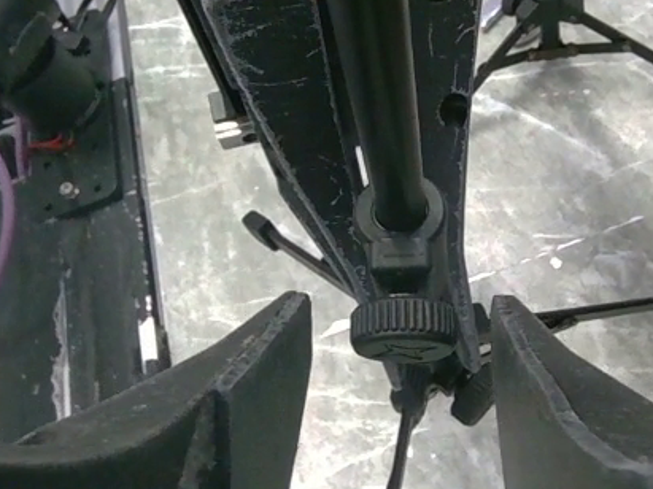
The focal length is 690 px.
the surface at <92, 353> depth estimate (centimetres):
49.0
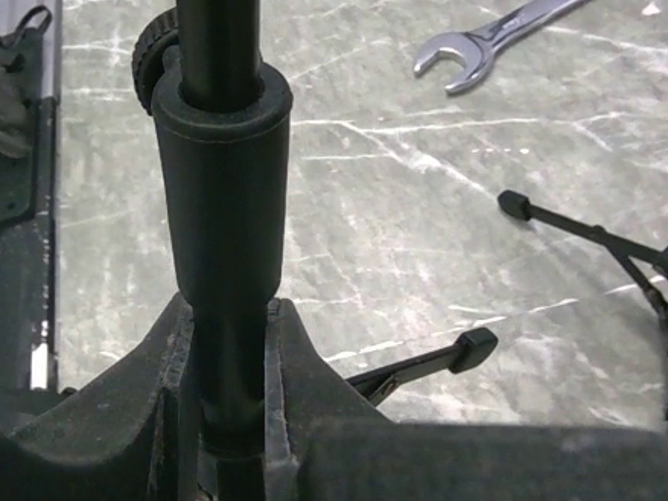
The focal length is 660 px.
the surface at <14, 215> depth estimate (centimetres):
46.4
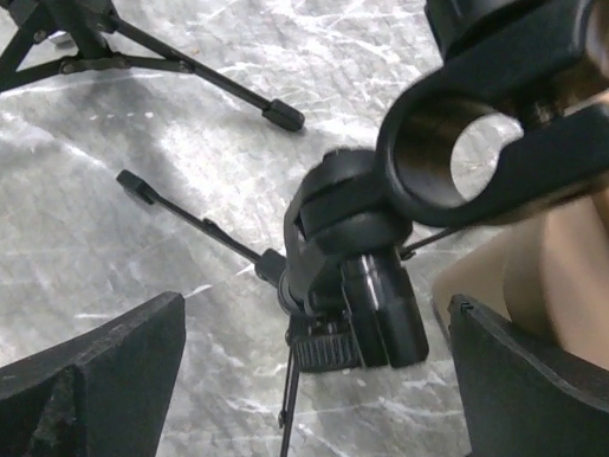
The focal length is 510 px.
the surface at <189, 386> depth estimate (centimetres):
25.8
